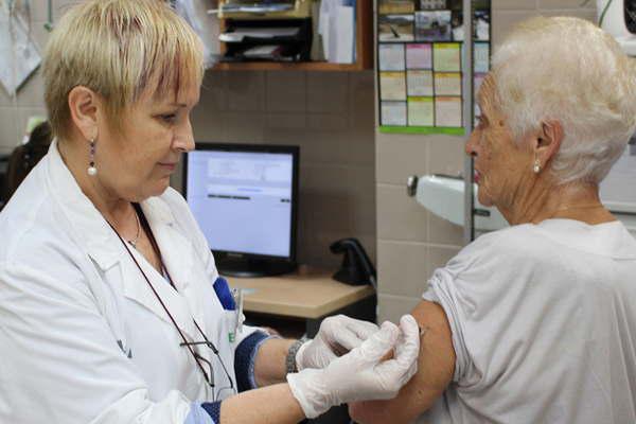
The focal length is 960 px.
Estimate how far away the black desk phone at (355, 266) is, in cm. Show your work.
Opposite edges: (352, 237), (352, 285)
Real size across the view ≈ 16.9 cm
Size in pixels = 285 − 237 = 48 px
Depth = focal length × real size / size in pixels = 960 × 16.9 / 48 = 338.0 cm
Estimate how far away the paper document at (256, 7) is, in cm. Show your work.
Opposite edges: (219, 7), (293, 7)
Real size across the view ≈ 24.7 cm
Size in pixels = 293 − 219 = 74 px
Depth = focal length × real size / size in pixels = 960 × 24.7 / 74 = 320.4 cm
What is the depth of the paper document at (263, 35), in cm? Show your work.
Opposite edges: (219, 36), (299, 31)
Real size across the view ≈ 27.9 cm
Size in pixels = √((299 − 219)² + (36 − 31)²) = 80 px
Depth = focal length × real size / size in pixels = 960 × 27.9 / 80 = 334.8 cm
